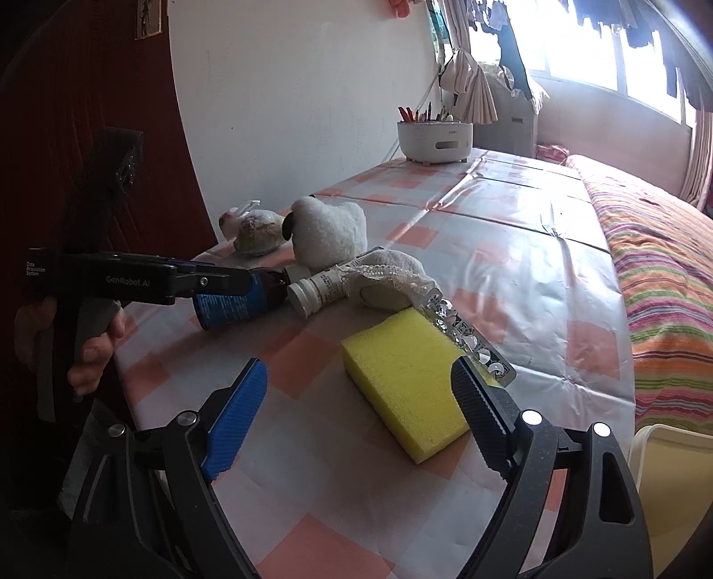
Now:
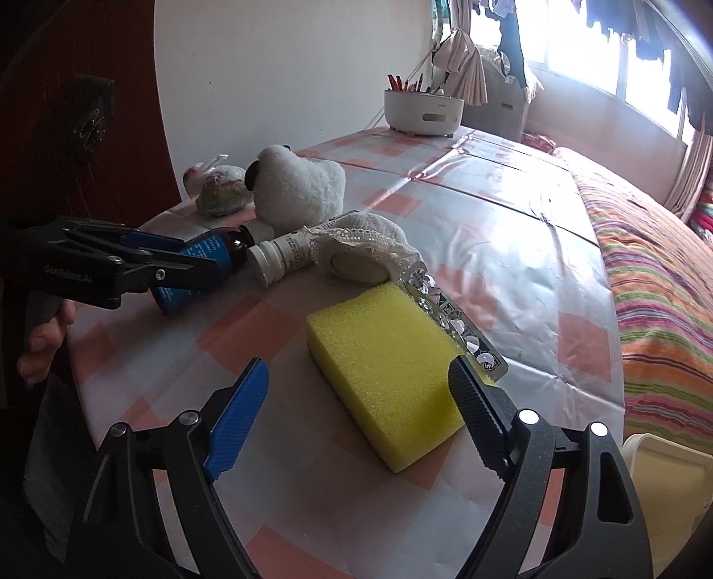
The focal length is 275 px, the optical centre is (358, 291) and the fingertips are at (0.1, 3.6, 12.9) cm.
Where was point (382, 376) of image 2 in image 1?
[403, 383]
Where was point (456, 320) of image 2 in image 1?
[470, 336]
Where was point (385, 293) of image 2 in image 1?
[406, 317]
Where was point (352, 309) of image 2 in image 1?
[378, 332]
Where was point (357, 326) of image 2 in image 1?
[382, 345]
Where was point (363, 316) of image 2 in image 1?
[387, 337]
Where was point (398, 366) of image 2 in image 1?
[417, 376]
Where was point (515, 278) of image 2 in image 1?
[526, 294]
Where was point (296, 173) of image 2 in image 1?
[329, 220]
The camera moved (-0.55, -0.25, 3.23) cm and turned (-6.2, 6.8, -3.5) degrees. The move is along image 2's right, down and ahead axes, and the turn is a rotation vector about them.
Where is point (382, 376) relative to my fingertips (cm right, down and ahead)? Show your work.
Match in image 1: (403, 383)
Lens distortion: small
Without the rotation = (403, 383) rotated by (6.2, -6.8, 3.5) degrees = (365, 352)
Shift in y = 352 - 376 = -24 px
Pixels from centre = 352 - 291 = 61 px
Depth = (focal length * move down - pixels from centre * move ahead) / shift = (275 * (-0.25) - 61 * 3.23) / (-24) = (-68.75 - 197.03) / (-24) = -265.78 / (-24) = 11.1 cm
Right of the camera = (x - centre x) * depth / focal length = (382 - 358) * 11.1 / 275 = 1.0 cm
Down from the camera = (y - centre y) * depth / focal length = (376 - 291) * 11.1 / 275 = 3.4 cm
Offset = (right, down, depth) - fingertips = (1.0, 3.4, 11.1) - (0.1, 3.6, 12.9) = (0.9, -0.2, -1.8) cm
Would the fingertips close on that exact spot? yes
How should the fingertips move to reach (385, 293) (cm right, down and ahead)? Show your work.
Match in image 1: (406, 317)
Lens distortion: small
Without the rotation = (406, 317) rotated by (6.2, -6.8, 3.5) degrees = (372, 289)
Shift in x = 372 - 385 = -13 px
Pixels from centre = 372 - 358 = 14 px
Depth = (focal length * move right - pixels from centre * move ahead) / shift = (275 * (-0.55) - 14 * 3.23) / (-13) = (-151.25 - 45.22) / (-13) = -196.47 / (-13) = 15.1 cm
Right of the camera = (x - centre x) * depth / focal length = (385 - 358) * 15.1 / 275 = 1.5 cm
Down from the camera = (y - centre y) * depth / focal length = (293 - 291) * 15.1 / 275 = 0.1 cm
Offset = (right, down, depth) - fingertips = (1.5, 0.1, 15.1) - (0.1, 3.6, 12.9) = (1.4, -3.5, 2.2) cm
Would the fingertips close on that exact spot? no
